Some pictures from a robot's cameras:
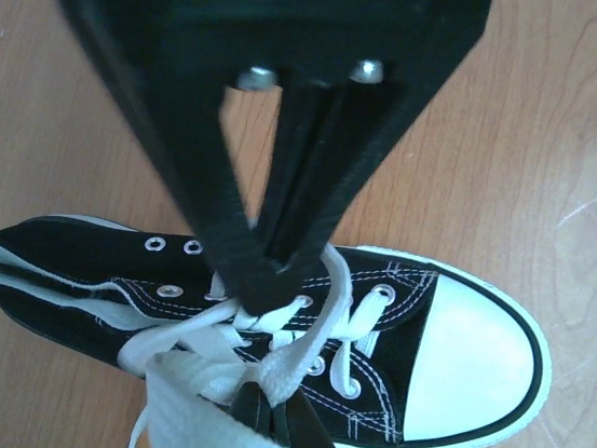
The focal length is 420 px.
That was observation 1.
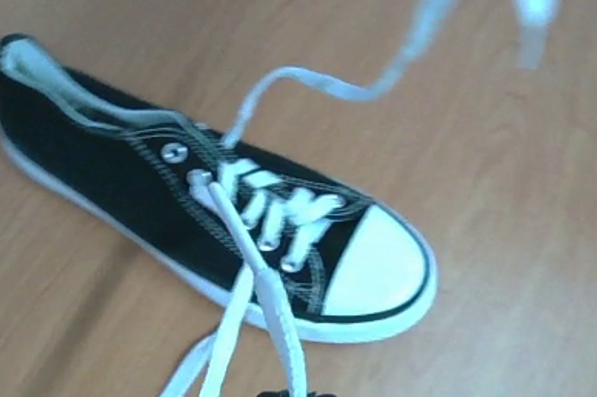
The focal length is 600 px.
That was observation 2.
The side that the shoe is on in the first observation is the right.
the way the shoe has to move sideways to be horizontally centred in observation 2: right.
